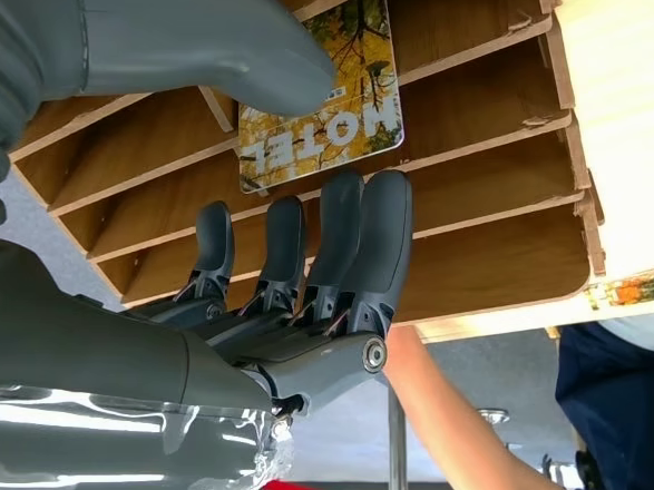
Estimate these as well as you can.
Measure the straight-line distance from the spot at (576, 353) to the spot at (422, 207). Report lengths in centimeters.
42.1cm.

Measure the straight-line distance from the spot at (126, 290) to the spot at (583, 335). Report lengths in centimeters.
44.9cm.

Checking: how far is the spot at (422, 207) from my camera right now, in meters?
0.142m.

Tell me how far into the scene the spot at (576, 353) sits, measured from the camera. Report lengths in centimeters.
47.8cm.

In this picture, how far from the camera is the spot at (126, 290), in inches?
6.9in.

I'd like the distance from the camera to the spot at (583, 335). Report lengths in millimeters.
472mm.

